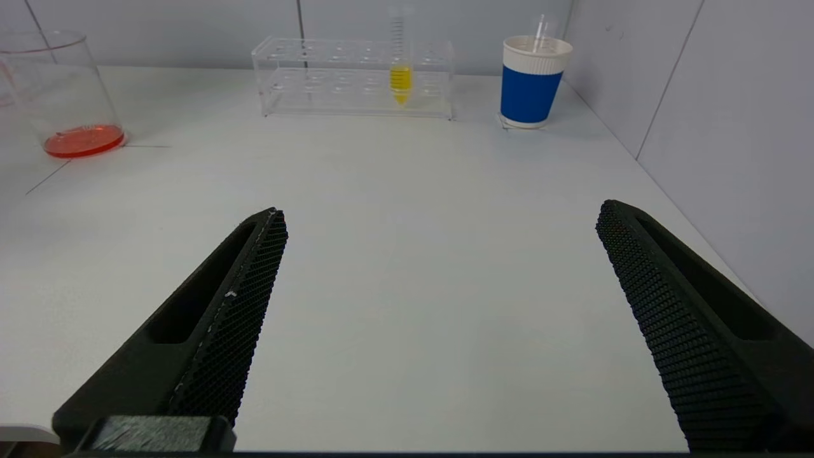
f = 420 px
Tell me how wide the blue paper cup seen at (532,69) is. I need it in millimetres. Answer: Around 62mm, I'd say.
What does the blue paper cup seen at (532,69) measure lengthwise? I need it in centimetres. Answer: My estimate is 9.1cm.
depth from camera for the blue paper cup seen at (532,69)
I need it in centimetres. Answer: 45.2cm or so.
